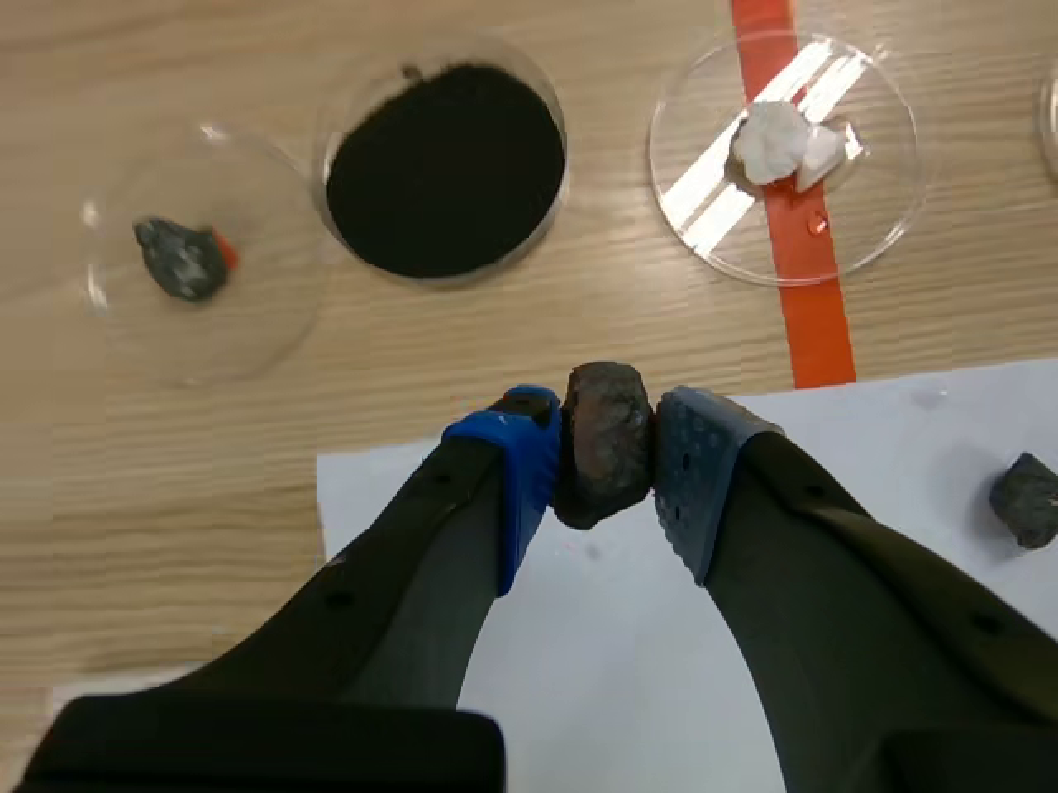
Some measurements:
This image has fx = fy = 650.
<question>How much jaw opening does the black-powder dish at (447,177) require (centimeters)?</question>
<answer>8.2 centimeters</answer>
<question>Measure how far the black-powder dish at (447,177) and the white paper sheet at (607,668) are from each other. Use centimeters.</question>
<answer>17.3 centimeters</answer>
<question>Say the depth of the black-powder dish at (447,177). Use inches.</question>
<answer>8.8 inches</answer>
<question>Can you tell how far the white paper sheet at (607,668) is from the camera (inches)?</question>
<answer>8.3 inches</answer>
